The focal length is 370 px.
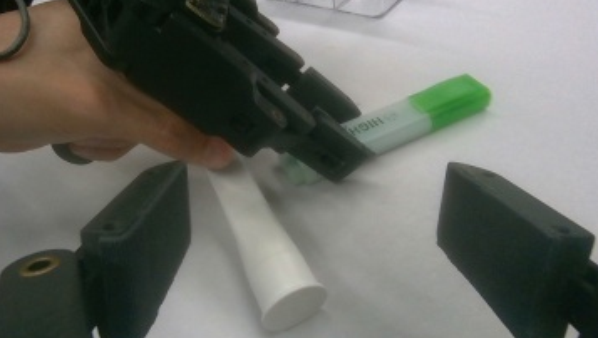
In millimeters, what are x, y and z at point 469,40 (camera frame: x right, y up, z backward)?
(119, 90, -257)

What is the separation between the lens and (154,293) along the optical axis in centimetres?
7.6

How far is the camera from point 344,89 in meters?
0.24

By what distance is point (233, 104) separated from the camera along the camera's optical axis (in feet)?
0.42

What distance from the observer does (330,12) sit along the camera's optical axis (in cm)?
31.2

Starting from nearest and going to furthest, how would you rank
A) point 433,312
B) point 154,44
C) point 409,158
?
point 154,44, point 433,312, point 409,158

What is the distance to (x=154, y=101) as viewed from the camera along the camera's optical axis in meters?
0.14

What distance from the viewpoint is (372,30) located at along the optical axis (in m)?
0.28

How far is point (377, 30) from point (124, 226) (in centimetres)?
26.4

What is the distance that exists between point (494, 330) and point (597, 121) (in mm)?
131

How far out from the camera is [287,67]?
0.603 ft

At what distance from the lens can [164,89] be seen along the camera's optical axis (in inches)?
4.82

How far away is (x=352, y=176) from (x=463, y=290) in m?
0.07

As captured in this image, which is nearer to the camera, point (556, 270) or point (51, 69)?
point (556, 270)

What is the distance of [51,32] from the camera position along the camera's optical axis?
12.8cm

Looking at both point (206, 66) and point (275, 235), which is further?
point (275, 235)

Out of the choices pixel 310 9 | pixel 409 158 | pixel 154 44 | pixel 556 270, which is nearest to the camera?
pixel 556 270

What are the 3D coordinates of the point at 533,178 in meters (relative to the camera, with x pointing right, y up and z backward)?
(0.111, -0.004, -0.178)

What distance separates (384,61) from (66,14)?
19.4cm

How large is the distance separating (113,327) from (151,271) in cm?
1.2

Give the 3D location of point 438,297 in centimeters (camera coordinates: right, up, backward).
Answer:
(5.5, -5.1, -14.8)

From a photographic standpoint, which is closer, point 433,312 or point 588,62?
point 433,312
